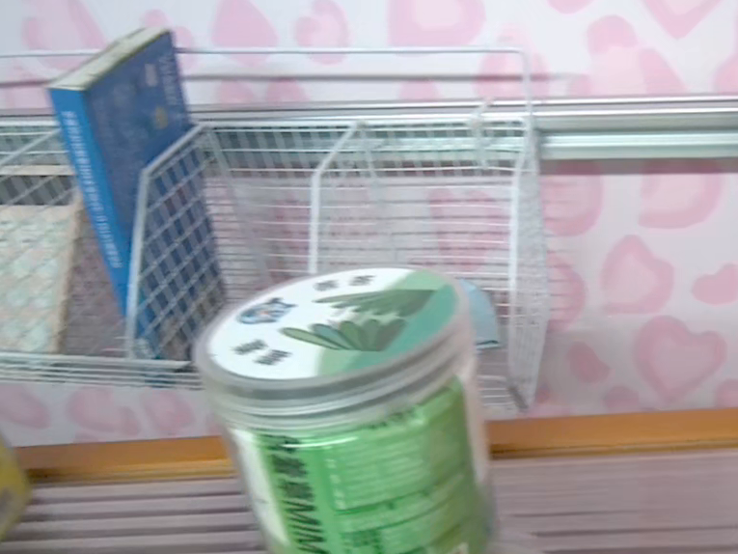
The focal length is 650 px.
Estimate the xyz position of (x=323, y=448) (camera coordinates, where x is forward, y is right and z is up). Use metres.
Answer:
(0.193, -0.011, -0.046)

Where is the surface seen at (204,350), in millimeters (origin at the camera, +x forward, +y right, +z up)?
(219, -46, -22)

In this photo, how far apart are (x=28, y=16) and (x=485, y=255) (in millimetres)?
360

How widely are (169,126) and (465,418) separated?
0.32 m

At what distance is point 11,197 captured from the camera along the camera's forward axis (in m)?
0.56

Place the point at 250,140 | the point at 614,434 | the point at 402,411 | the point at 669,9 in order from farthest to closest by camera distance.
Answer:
the point at 250,140 > the point at 669,9 > the point at 614,434 > the point at 402,411

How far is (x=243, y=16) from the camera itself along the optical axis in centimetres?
51.3

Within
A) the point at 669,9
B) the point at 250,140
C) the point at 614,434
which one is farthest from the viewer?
the point at 250,140

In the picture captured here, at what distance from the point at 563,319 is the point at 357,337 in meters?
0.34

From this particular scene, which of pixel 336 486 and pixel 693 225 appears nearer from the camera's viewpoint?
pixel 336 486

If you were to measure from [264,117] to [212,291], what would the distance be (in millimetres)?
117

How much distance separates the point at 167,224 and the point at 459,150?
182mm

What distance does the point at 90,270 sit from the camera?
1.735 ft

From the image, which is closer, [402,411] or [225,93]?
[402,411]

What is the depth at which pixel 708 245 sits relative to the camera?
1.423 feet

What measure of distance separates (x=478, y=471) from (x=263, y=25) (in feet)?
1.25

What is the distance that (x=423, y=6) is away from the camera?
458 mm

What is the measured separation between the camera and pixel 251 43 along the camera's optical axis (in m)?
0.52

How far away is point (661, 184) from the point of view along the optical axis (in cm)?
43.3

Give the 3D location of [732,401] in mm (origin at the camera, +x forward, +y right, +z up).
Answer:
(473, 296, -94)

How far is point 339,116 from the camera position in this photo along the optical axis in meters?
0.46

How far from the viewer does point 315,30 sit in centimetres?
49.6

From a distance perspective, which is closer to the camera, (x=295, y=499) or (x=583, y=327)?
(x=295, y=499)
